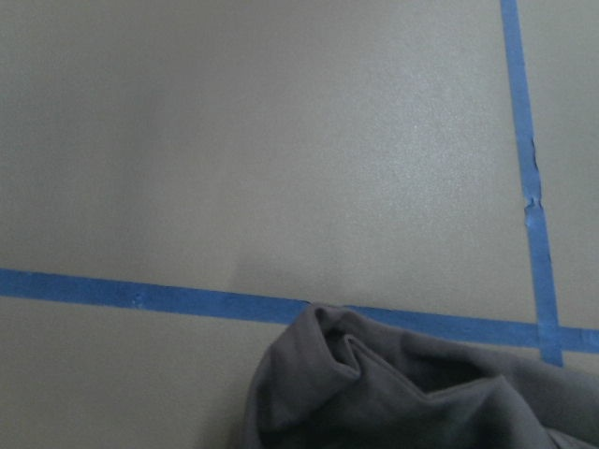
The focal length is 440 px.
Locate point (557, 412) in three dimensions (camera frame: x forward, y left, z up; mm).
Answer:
(166, -99, -71)

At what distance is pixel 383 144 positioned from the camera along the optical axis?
20.0 cm

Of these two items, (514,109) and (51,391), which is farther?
(514,109)

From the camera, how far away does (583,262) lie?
0.194 metres

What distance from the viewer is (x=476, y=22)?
0.231 meters

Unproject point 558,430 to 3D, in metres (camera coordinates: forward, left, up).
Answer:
(0.164, -0.098, -0.077)

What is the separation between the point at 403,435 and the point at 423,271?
64 mm

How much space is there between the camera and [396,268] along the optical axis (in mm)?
182

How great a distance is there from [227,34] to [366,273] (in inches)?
5.16

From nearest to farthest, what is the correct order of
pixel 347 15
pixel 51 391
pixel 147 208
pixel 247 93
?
pixel 51 391 → pixel 147 208 → pixel 247 93 → pixel 347 15

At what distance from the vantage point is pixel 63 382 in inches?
6.04

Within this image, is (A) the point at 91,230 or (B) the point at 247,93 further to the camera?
(B) the point at 247,93

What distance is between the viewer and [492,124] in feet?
0.692

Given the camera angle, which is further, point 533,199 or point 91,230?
point 533,199

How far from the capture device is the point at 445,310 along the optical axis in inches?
7.04

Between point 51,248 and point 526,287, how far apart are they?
195mm

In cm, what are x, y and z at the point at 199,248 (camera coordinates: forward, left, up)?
(17.5, 4.0, -0.9)

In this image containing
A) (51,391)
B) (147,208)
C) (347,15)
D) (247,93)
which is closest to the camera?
(51,391)

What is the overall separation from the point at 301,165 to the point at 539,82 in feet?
0.442

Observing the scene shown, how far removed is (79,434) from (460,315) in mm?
149

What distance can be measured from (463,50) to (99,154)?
184 mm

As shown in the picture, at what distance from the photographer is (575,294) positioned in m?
0.188

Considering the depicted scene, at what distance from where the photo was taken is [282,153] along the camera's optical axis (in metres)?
0.192
